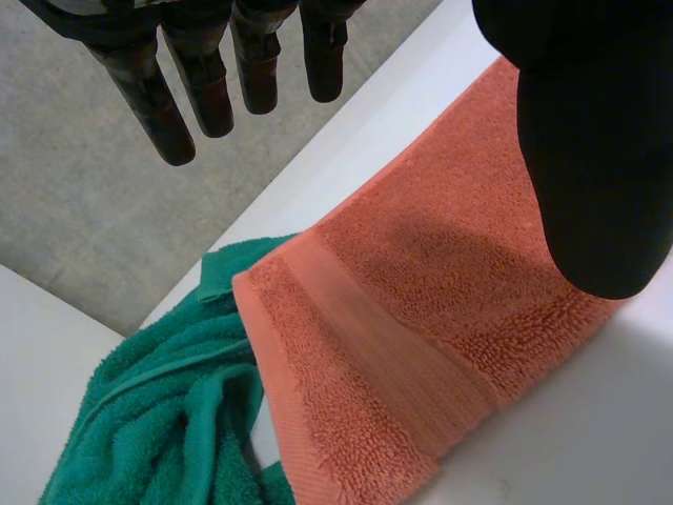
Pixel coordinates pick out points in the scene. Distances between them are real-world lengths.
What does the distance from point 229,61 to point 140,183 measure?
216 millimetres

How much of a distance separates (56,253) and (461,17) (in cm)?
63.3

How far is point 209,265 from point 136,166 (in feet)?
1.032

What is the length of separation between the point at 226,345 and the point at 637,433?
8.39 inches

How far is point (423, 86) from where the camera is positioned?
1.397 ft

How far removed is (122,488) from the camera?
0.633ft

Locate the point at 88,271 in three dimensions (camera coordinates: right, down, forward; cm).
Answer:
(-37.1, 2.4, 61.2)

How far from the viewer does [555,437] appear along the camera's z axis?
12.7cm

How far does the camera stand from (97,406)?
231 millimetres

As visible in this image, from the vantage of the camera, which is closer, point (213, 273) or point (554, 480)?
point (554, 480)

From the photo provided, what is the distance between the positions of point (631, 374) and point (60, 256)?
680 millimetres

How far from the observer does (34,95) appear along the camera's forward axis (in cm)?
52.3

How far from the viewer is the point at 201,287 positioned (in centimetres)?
30.9

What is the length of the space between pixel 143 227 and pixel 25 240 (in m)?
0.154

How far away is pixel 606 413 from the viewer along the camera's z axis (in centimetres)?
12.2

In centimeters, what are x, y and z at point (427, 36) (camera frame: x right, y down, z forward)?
(12.2, -29.8, 55.6)

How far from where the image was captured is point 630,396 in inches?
4.77

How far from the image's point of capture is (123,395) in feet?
0.770

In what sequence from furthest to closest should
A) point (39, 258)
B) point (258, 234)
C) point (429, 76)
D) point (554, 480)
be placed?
point (39, 258)
point (258, 234)
point (429, 76)
point (554, 480)

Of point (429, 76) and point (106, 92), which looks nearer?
point (429, 76)

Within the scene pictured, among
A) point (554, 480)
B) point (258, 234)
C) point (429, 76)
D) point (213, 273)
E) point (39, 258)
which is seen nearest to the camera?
point (554, 480)

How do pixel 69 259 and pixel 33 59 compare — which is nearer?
pixel 33 59

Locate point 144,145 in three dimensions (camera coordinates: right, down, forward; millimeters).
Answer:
(-273, -156, 580)
